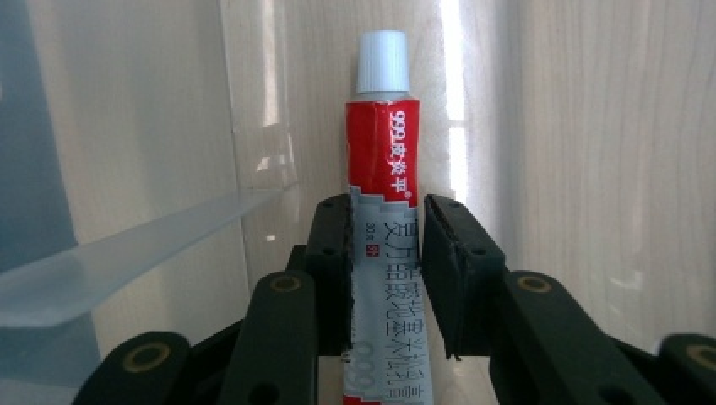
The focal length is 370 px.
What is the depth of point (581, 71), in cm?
11.6
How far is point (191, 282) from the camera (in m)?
0.135
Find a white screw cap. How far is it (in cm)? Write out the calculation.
Pixel: (384, 44)
Opposite edges: (382, 31), (382, 90)
Size in pixels = 90 - 31 = 59 px
Actual size ≈ 1.4 cm
Distance from the camera = focal length * actual size / size in pixels = 370 * 1.4 / 59 = 8.8 cm
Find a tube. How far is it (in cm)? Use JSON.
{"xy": [385, 370], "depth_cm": 9.8}
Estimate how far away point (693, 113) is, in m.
0.117
